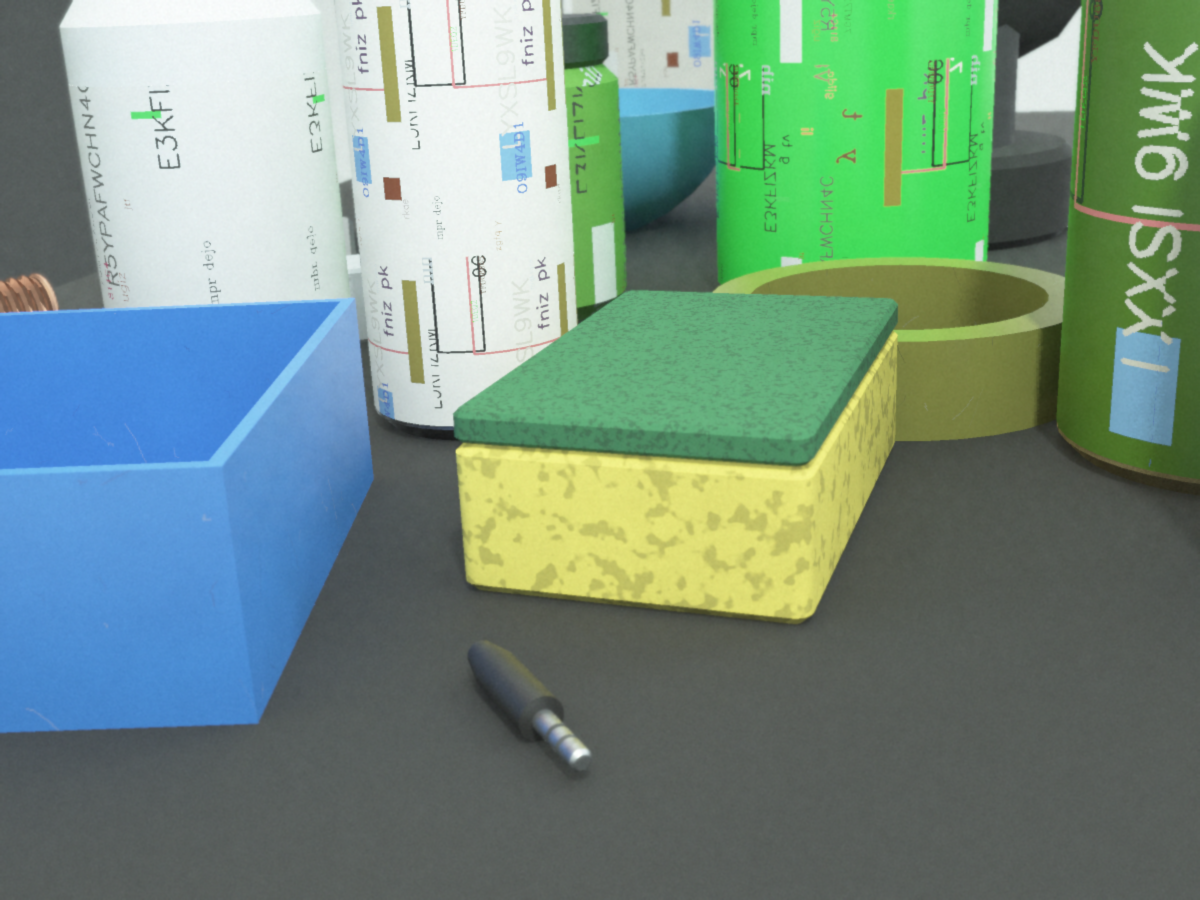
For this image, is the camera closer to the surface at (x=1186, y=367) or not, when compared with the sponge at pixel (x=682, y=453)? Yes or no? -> no
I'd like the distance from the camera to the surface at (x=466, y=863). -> ~18 cm
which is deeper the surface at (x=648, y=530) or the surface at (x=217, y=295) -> the surface at (x=217, y=295)
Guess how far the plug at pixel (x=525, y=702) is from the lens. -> ~21 cm
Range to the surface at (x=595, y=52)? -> ~44 cm
